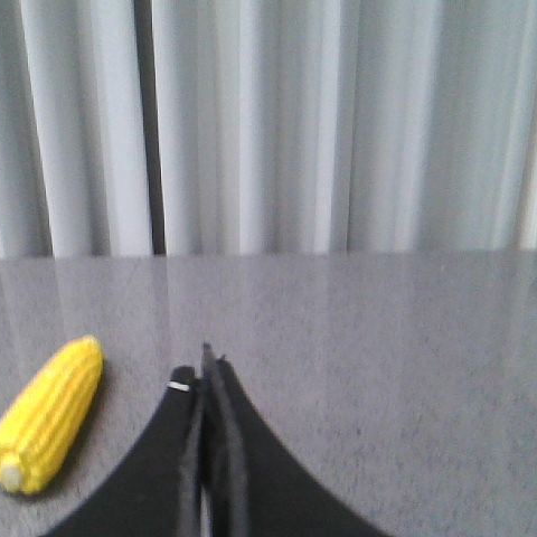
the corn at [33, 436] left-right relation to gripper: left
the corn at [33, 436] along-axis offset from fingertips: 20.1 centimetres
